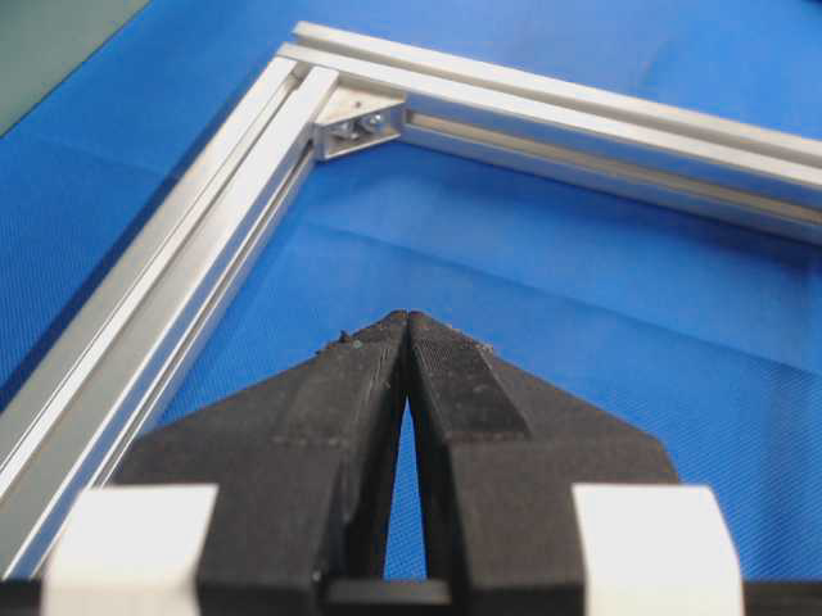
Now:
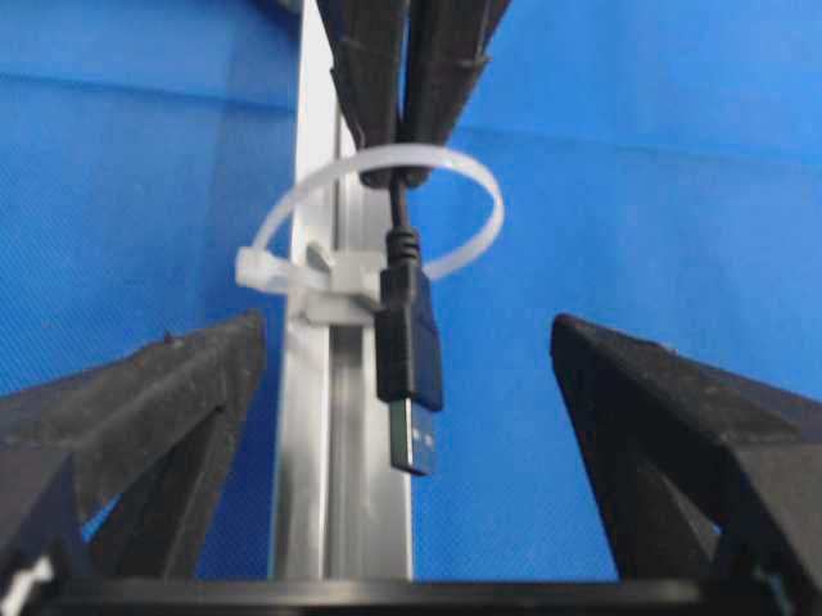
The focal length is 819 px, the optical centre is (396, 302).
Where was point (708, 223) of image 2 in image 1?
out of view
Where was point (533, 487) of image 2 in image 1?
out of view
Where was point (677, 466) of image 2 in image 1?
on the gripper
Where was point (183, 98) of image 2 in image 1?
[801, 373]
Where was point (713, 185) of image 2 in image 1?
out of view
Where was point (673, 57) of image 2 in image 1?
out of view
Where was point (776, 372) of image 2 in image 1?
out of view
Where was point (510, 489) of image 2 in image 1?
out of view
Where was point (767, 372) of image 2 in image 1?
out of view
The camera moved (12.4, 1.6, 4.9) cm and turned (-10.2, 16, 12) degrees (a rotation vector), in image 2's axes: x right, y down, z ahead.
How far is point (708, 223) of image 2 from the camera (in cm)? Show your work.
Match in image 1: out of view, so can't triangulate
Depth ≈ 26.9 cm
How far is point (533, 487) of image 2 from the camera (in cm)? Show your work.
Match in image 1: out of view, so can't triangulate
Depth ≈ 20.9 cm
